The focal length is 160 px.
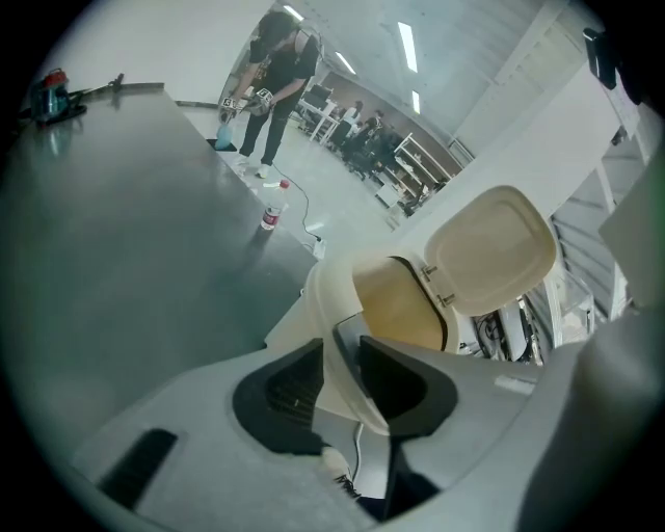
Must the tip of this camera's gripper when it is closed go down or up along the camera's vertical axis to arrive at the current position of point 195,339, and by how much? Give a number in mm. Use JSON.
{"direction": "down", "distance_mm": 131}

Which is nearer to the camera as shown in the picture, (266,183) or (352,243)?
(266,183)

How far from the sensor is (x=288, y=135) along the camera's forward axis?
259.8 cm

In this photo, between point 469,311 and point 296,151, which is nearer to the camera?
point 469,311

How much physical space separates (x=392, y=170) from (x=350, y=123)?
1.667 meters

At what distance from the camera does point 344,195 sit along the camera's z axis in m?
2.239

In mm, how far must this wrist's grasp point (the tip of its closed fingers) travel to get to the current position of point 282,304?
414

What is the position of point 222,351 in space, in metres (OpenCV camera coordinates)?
(-0.279, 0.218, 0.312)

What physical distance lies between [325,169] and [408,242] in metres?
2.631

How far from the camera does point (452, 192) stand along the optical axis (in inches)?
13.17

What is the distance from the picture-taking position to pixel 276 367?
6.9 cm

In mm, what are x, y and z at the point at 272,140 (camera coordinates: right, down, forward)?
(-559, -1107, 1136)

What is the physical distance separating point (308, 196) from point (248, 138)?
0.817m

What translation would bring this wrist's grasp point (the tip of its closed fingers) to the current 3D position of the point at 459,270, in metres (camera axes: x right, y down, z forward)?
(0.231, -0.041, 0.146)

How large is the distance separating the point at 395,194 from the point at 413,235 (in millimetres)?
3155

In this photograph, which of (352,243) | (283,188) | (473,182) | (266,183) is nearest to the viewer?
(473,182)

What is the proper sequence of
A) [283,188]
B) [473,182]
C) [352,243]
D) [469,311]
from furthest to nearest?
[352,243], [283,188], [473,182], [469,311]

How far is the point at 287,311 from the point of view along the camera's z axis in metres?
0.474

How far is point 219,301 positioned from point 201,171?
0.664m

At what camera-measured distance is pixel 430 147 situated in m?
3.252

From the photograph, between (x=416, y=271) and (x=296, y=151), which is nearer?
(x=416, y=271)

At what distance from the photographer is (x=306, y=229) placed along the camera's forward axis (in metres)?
1.275

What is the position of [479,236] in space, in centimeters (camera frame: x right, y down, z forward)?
(26.7, -5.2, 22.9)

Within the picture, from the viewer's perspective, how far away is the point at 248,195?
65.5 centimetres

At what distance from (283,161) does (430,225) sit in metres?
2.095

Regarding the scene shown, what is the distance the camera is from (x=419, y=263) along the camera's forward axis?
0.855 feet

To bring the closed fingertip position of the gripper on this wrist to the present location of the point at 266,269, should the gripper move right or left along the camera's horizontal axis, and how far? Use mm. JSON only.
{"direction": "left", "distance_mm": 244}
